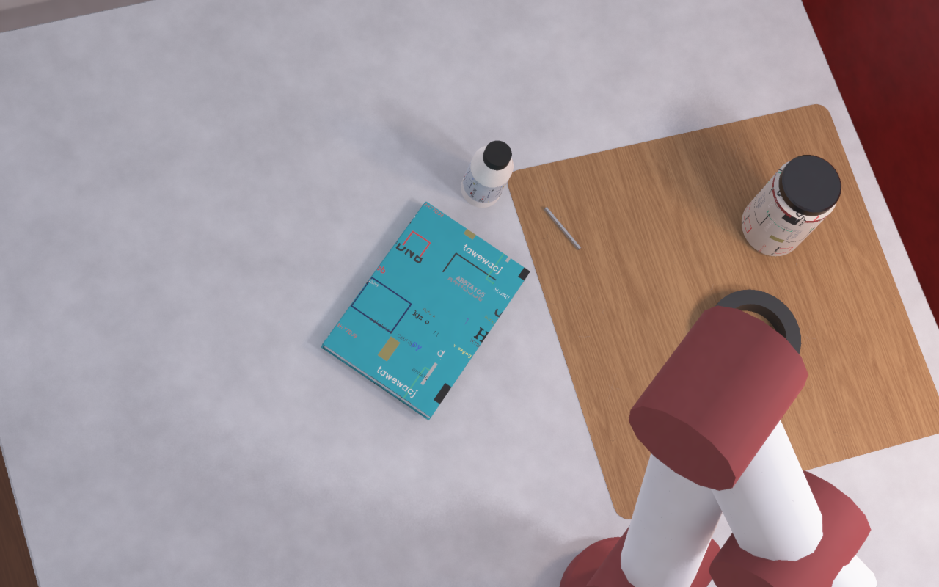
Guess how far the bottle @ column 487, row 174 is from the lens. around 205 cm
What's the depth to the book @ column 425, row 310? around 205 cm
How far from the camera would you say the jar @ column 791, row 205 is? around 204 cm
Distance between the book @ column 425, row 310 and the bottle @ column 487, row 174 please around 16 cm
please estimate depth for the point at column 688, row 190 around 217 cm
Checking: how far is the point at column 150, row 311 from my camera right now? around 201 cm
